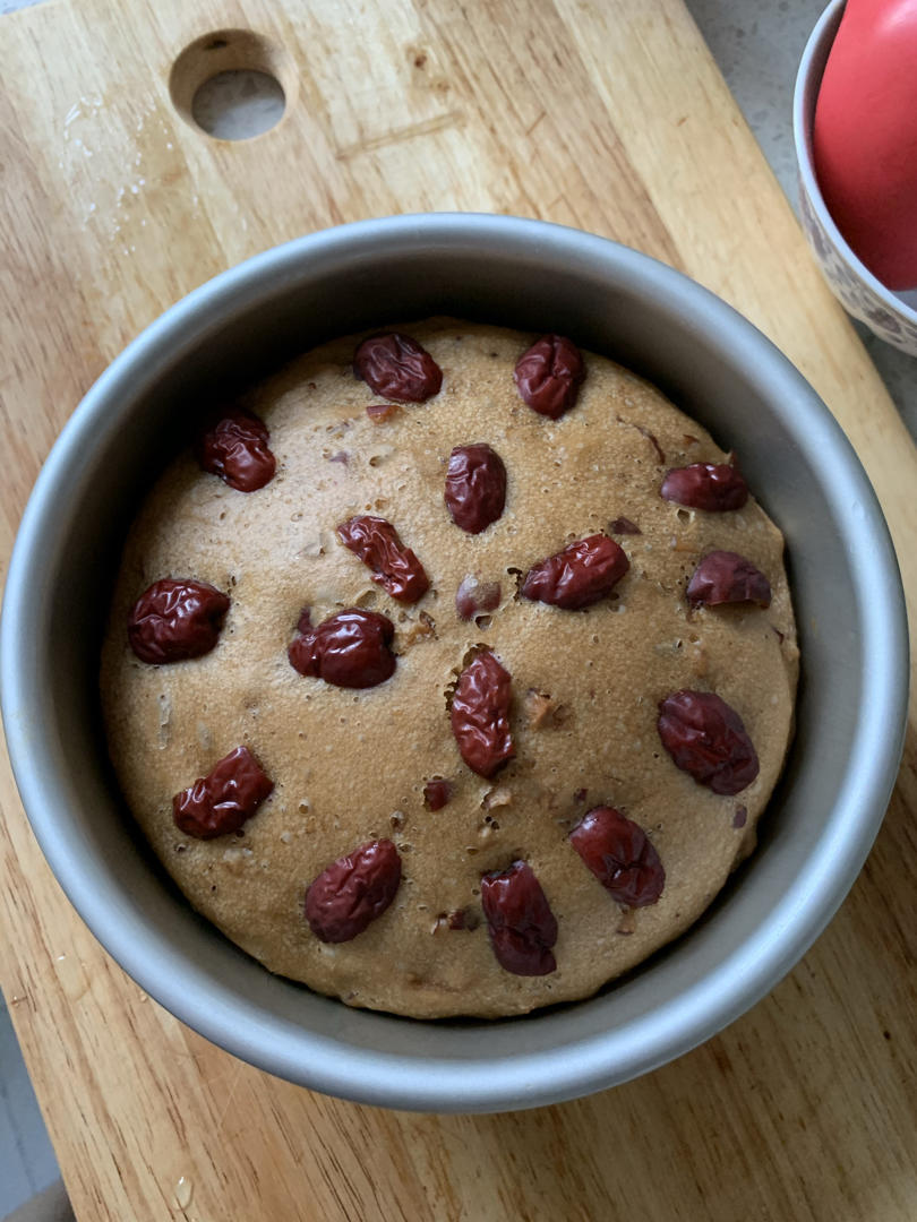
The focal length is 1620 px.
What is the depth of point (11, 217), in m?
0.428
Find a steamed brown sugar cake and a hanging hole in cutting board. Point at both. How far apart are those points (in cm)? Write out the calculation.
Steamed brown sugar cake: at (448, 671), depth ≈ 37.4 cm
Hanging hole in cutting board: at (232, 85), depth ≈ 44.6 cm
Difference in the image plane ≈ 17.0 cm
Depth difference = 44.6 - 37.4 = 7.2 cm
Straight-line distance = √(difference in the image plane² + depth difference²) = √(17.0² + 7.2²) = 18.5 cm
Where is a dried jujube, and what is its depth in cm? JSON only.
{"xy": [483, 715], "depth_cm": 36.8}
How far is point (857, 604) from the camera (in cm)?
37.3
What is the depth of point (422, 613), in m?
0.377
